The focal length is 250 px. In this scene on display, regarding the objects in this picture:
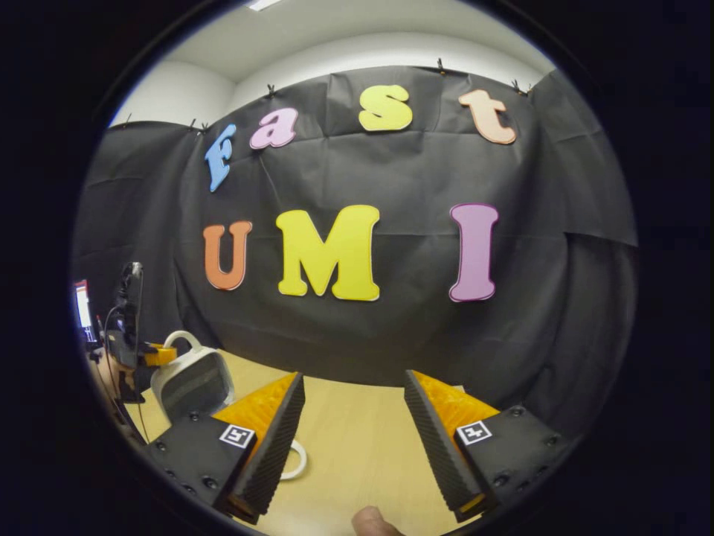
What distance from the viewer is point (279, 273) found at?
2.582 feet

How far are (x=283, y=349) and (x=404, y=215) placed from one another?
2.182 feet

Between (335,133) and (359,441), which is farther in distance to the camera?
(335,133)

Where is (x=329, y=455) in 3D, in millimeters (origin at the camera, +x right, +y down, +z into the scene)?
(-65, 525, 426)

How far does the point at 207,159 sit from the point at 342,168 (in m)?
0.775

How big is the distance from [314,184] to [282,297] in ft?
1.420

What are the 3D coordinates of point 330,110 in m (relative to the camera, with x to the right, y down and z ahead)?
(-0.087, -0.655, 0.708)

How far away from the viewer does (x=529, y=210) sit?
2.094 feet

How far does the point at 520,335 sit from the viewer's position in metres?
0.667

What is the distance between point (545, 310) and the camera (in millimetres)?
651

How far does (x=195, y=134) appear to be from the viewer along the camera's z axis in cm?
100.6

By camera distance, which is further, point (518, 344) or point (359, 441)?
point (518, 344)

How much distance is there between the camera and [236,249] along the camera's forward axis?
0.859 metres

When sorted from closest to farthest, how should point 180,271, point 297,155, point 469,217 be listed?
1. point 469,217
2. point 297,155
3. point 180,271

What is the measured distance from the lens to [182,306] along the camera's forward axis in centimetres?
101.4

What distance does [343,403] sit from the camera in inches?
26.56

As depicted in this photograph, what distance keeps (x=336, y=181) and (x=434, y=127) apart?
0.393 m

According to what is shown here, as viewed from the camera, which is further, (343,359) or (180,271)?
(180,271)

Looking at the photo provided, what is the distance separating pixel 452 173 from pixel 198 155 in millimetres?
1203

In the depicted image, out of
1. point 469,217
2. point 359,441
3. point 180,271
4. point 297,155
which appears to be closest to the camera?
point 359,441

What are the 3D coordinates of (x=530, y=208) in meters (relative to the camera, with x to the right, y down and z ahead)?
(0.577, -0.239, 0.639)

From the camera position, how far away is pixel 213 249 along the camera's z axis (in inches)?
35.62

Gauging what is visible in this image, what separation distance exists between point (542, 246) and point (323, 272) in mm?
737
